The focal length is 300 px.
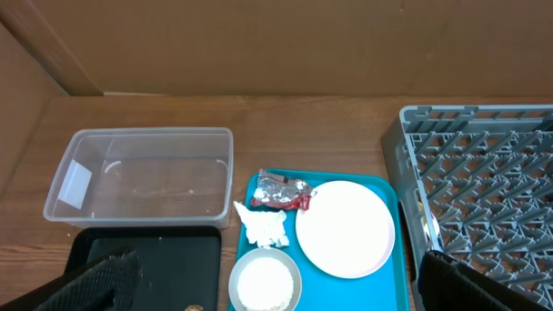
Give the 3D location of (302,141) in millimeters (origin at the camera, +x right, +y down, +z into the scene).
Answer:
(59, -32, 678)

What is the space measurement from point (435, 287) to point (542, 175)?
0.73 metres

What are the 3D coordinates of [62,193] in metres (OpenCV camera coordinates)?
(-0.388, 0.068, 0.534)

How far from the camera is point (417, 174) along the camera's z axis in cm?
52.2

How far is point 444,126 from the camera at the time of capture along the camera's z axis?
63.6 centimetres

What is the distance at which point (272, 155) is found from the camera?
2.174ft

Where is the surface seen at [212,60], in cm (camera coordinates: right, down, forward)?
(-14.3, -21.3, 66.3)

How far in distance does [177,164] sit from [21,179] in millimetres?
339

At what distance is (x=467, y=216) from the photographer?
56.6 centimetres

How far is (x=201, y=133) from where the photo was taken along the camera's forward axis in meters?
0.58

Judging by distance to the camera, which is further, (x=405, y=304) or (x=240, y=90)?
(x=240, y=90)

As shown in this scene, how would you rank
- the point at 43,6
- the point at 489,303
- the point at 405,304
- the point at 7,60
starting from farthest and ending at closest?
the point at 7,60 > the point at 43,6 > the point at 405,304 > the point at 489,303

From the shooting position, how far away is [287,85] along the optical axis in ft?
2.37

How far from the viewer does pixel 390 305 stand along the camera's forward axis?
1.658 feet

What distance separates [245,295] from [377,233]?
0.27 m

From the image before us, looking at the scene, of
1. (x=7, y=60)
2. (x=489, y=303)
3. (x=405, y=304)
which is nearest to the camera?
(x=489, y=303)

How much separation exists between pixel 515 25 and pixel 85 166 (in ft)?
2.93

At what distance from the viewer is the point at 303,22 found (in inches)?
22.42

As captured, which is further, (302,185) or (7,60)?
(7,60)

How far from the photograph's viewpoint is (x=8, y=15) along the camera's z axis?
0.59 meters

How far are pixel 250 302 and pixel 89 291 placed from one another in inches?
18.86

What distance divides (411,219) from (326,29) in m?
0.40
